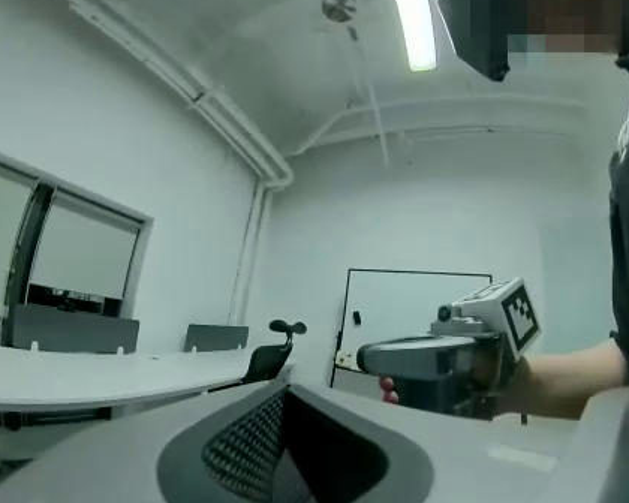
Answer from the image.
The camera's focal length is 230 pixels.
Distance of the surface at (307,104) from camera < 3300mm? Yes.
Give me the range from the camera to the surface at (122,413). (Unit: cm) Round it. Around 109cm.
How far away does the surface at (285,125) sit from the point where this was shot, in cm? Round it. Around 283cm.
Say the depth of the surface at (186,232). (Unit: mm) Around 1793mm.
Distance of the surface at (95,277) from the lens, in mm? Around 1184mm.
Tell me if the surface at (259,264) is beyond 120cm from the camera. Yes.
